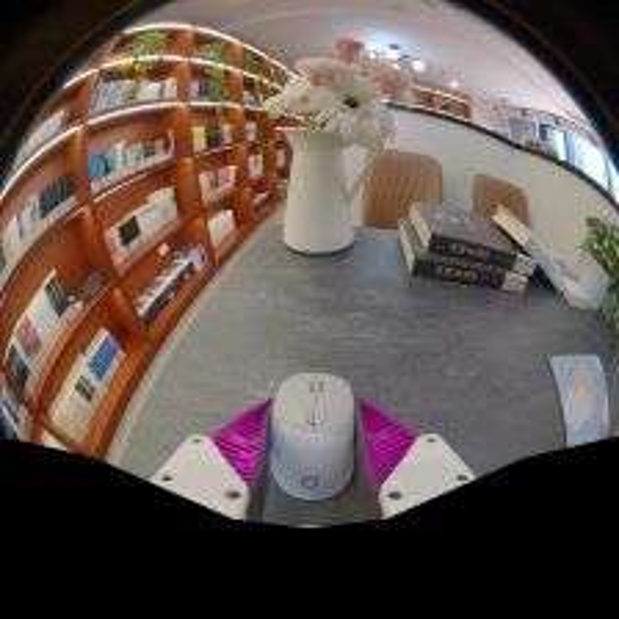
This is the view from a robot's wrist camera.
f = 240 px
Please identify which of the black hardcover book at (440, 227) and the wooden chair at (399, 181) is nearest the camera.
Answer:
black hardcover book
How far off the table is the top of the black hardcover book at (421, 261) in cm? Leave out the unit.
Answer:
3.2
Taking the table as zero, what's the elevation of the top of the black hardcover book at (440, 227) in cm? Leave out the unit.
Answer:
6.8
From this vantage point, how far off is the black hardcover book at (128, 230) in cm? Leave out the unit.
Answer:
98.9
